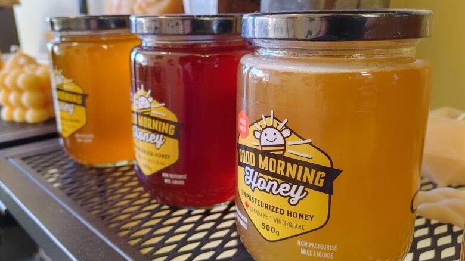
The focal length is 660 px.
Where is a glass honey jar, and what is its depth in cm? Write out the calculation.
Pixel: (186, 105)
Opposite edges: (186, 16), (186, 205)
Size in pixels = 205 - 16 = 189 px
Real size ≈ 10.0 cm
Depth = focal length × real size / size in pixels = 660 × 10.0 / 189 = 34.9 cm
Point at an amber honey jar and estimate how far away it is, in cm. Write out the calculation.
Pixel: (331, 133)
Opposite edges: (316, 260), (345, 11)
Size in pixels = √((345 - 316)² + (260 - 11)²) = 251 px
Real size ≈ 10.7 cm
Depth = focal length × real size / size in pixels = 660 × 10.7 / 251 = 28.1 cm
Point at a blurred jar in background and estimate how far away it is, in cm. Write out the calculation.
Pixel: (93, 87)
Opposite edges: (88, 16), (99, 165)
Size in pixels = √((99 - 88)² + (165 - 16)²) = 149 px
Real size ≈ 9.4 cm
Depth = focal length × real size / size in pixels = 660 × 9.4 / 149 = 41.6 cm
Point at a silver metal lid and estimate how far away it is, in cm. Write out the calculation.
Pixel: (338, 25)
Opposite edges: (242, 27), (431, 23)
Size in pixels = √((431 - 242)² + (27 - 23)²) = 189 px
Real size ≈ 7.6 cm
Depth = focal length × real size / size in pixels = 660 × 7.6 / 189 = 26.5 cm
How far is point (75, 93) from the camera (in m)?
0.419
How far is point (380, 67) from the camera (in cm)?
27.4
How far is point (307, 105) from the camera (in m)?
0.275
